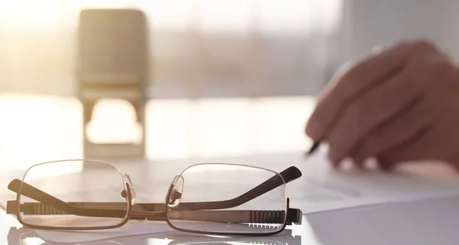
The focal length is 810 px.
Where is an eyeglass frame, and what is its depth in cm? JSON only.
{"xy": [151, 214], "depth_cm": 37.5}
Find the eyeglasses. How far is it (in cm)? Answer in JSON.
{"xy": [179, 207], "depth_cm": 37.7}
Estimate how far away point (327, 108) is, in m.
0.554
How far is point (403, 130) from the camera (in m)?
0.554
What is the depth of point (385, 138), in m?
0.557
